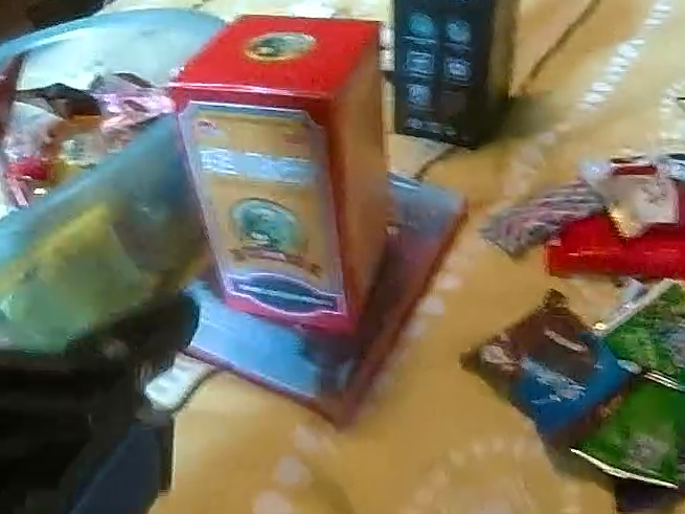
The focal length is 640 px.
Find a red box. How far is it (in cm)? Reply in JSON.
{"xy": [278, 103], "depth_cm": 24.4}
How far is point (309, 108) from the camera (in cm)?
24.3
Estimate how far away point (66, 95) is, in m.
0.41
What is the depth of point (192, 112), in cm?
25.7
